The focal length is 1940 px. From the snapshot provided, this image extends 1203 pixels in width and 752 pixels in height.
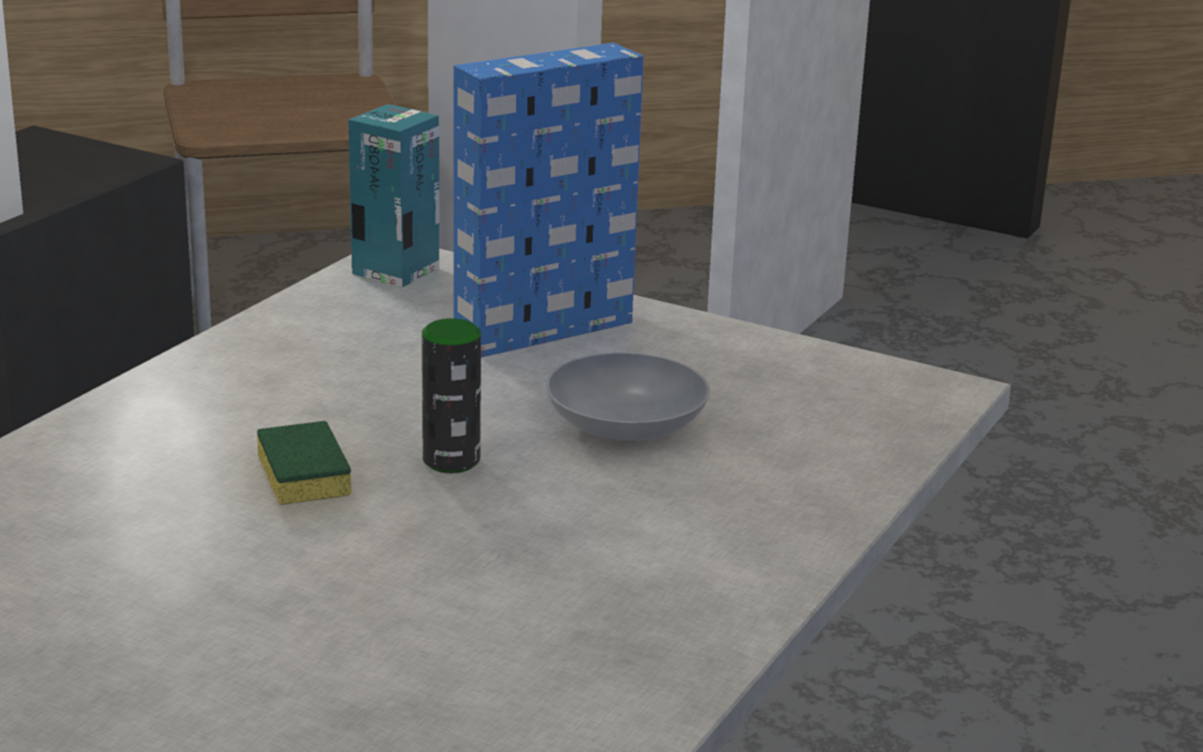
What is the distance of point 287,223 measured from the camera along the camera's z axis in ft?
14.527

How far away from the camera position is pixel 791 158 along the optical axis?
372.5 centimetres

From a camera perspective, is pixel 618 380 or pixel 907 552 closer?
pixel 618 380

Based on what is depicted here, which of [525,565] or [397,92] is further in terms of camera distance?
[397,92]

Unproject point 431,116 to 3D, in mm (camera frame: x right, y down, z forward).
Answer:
(-186, -285, 2127)

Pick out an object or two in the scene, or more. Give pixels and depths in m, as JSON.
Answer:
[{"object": "box", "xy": [394, 195], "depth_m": 2.111}, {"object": "can", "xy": [451, 395], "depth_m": 1.720}]

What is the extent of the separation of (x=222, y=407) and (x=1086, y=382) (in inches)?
93.30

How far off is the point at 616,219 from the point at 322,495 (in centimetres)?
48.9

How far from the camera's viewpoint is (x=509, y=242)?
6.413 feet

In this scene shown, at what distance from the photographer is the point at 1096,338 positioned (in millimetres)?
4028

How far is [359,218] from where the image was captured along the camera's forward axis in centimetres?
214.9

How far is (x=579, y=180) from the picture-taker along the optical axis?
1.973m

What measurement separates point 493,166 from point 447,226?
213.2 cm

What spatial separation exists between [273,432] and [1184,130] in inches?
147.03

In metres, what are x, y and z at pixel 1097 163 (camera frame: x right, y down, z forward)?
(1.262, -0.542, 4.936)

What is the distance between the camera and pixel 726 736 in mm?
1442

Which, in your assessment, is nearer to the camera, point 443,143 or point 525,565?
point 525,565

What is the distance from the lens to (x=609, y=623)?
5.042 ft
